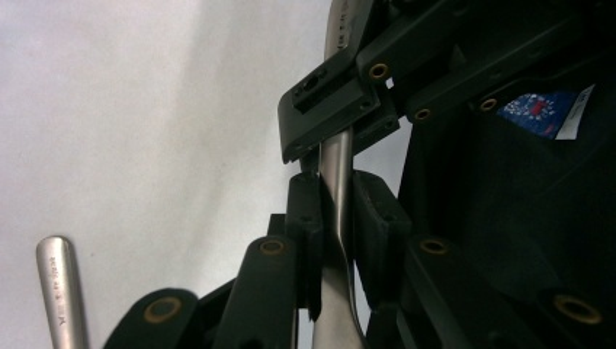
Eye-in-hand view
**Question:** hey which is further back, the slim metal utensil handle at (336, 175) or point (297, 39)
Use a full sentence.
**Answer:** Given the slim metal utensil handle at (336, 175) and point (297, 39), the farther one from the lens is point (297, 39).

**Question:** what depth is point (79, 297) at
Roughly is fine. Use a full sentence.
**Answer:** The camera is separated from point (79, 297) by 6 inches.

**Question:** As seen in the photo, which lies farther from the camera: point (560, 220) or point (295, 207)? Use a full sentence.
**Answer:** Between point (560, 220) and point (295, 207), the object deeper in the scene is point (560, 220).

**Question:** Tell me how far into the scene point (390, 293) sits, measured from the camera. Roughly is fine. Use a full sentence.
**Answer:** From the lens, point (390, 293) is about 3 inches away.

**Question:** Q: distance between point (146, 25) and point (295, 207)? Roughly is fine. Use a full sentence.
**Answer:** A straight line from point (146, 25) to point (295, 207) would be 5 inches long.

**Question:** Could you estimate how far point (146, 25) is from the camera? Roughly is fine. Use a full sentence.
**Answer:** Point (146, 25) lies at roughly 6 inches from the camera.

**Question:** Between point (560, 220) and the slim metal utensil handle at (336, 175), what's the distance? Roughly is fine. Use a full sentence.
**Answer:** The distance of point (560, 220) from the slim metal utensil handle at (336, 175) is about 8 inches.

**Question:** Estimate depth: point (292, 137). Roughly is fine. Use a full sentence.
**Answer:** From the lens, point (292, 137) is about 4 inches away.

